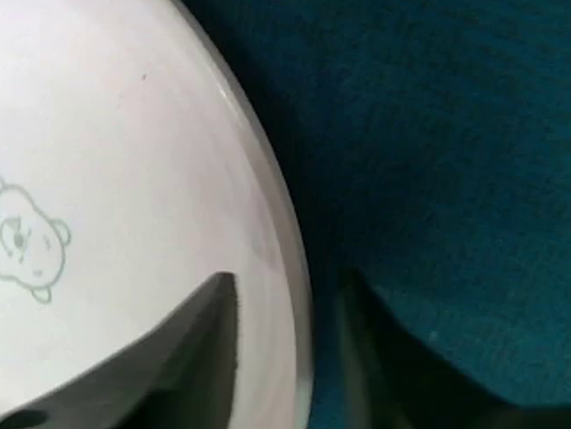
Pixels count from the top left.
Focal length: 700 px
the spot at pixel (171, 302) depth value: 17.8 centimeters.
the spot at pixel (82, 421) camera range: 7.4 centimeters.
dist the spot at pixel (82, 421) to the spot at pixel (421, 371): 4.2 centimeters.
